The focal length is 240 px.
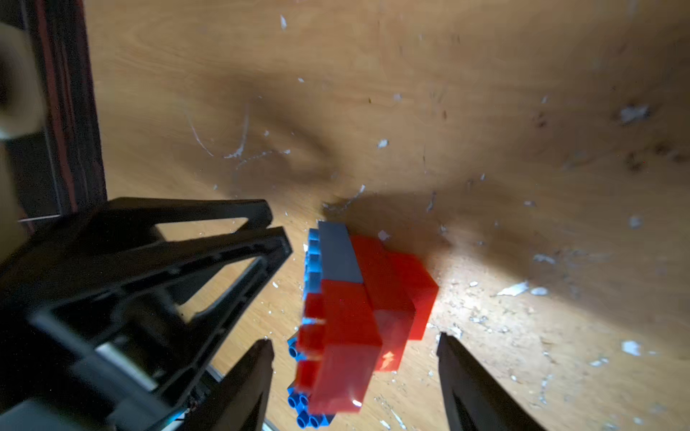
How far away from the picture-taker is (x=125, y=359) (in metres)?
0.086

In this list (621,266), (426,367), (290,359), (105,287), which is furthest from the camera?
(290,359)

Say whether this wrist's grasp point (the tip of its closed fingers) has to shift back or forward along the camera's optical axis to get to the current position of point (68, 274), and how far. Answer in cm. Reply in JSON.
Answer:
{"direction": "back", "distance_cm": 1.9}

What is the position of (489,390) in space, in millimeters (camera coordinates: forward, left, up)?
(68, -40, -46)

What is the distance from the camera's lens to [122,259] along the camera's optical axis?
8.6 centimetres

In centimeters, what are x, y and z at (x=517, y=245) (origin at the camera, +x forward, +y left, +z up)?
(11.6, -8.1, -1.4)

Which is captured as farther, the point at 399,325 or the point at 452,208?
the point at 452,208

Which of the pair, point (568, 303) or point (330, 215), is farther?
point (330, 215)

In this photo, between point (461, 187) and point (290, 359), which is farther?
point (290, 359)

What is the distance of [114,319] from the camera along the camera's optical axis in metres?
0.081

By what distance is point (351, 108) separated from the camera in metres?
0.147

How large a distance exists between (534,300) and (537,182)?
0.053 metres

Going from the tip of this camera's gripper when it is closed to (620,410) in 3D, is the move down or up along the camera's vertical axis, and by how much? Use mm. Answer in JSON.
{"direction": "down", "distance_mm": 31}

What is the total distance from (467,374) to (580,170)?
0.091 meters

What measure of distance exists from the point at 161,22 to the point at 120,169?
0.209 metres

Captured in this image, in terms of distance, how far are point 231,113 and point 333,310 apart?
182 millimetres

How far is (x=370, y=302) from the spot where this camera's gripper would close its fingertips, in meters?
0.020

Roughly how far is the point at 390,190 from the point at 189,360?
0.402ft

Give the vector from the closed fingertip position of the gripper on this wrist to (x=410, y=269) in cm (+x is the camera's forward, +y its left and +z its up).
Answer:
(3.6, -3.4, 2.3)

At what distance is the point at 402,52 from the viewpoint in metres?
0.127

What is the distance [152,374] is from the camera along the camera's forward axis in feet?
0.303

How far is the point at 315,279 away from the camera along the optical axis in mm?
106

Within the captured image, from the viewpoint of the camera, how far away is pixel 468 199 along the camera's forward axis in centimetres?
12.3

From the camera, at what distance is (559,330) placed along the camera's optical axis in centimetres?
11.3

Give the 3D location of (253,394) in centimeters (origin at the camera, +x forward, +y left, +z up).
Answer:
(8.4, 3.3, -5.9)

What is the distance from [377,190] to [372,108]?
0.146ft

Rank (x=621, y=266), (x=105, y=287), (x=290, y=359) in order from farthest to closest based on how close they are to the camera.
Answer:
(x=290, y=359) > (x=621, y=266) > (x=105, y=287)
